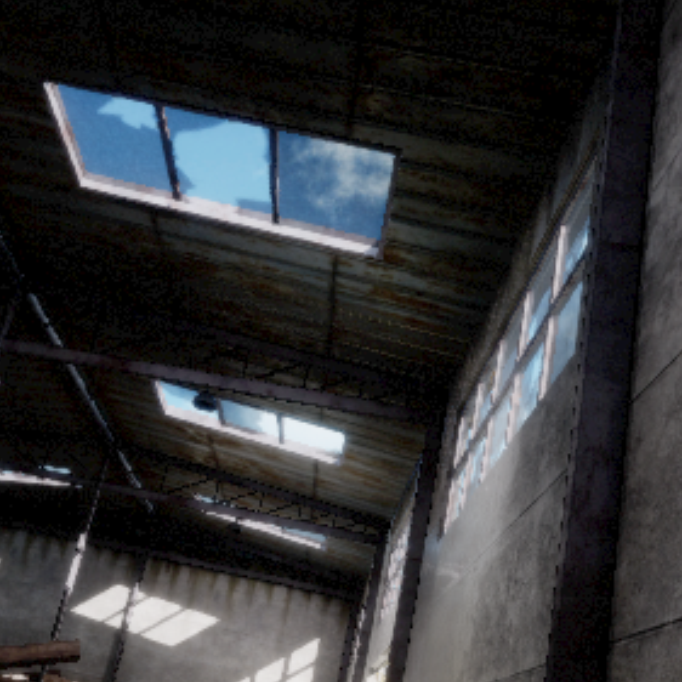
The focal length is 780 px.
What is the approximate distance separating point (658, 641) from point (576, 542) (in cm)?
84

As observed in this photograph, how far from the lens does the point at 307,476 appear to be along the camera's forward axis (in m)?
19.3

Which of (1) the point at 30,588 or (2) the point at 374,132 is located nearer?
(2) the point at 374,132

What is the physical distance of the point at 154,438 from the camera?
20.1 m

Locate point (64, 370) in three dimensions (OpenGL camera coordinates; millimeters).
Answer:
(-6266, -658, -17003)

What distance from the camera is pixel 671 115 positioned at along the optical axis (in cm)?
527

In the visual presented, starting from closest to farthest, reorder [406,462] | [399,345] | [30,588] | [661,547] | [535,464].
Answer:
[661,547] < [535,464] < [399,345] < [406,462] < [30,588]

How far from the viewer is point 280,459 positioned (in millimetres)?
18836

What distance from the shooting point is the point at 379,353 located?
1319cm

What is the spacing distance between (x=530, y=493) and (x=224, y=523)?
20.8 m

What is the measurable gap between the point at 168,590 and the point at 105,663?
3450 mm

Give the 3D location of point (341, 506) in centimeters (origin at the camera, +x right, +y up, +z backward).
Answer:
(-3, -446, -2056)

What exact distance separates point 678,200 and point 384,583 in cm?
1522

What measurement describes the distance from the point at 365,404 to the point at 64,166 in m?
6.01

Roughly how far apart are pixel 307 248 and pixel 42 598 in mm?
21088

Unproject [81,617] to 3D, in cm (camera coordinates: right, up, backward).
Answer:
(-941, -1003, -2597)

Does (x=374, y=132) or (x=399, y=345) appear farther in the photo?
(x=399, y=345)

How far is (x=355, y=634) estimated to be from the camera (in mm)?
25578

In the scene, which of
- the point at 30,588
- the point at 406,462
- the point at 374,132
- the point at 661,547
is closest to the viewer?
the point at 661,547

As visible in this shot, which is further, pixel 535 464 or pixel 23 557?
pixel 23 557

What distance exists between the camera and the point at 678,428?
3881mm

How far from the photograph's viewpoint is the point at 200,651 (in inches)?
1013

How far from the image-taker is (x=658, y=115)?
552 centimetres
